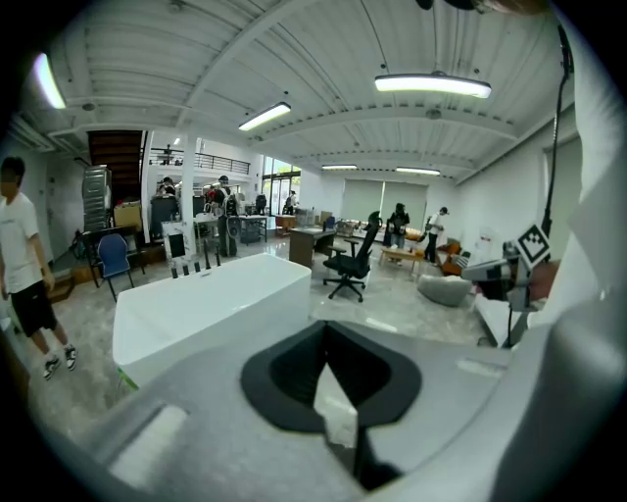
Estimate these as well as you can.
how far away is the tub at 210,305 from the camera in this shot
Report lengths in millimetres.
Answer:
It's roughly 745 millimetres from the lens.
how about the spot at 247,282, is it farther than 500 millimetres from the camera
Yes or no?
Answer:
yes
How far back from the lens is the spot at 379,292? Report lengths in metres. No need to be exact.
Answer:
2.21 metres or so.
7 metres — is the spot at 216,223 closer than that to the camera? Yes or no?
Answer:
yes
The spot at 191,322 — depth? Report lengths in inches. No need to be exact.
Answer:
Close to 23 inches.
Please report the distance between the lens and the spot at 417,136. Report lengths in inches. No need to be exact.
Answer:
It's roughly 92 inches from the lens.
